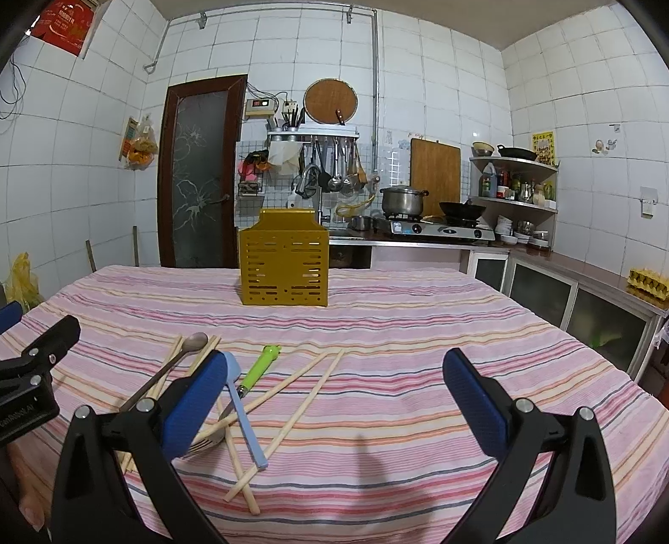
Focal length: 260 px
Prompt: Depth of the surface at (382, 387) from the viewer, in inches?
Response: about 9.6 in

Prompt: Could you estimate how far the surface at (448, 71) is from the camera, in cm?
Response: about 153.3 cm

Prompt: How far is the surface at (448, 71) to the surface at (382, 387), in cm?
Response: about 237.3 cm

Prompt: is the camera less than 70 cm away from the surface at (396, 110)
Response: no

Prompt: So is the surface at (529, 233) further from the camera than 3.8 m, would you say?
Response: no

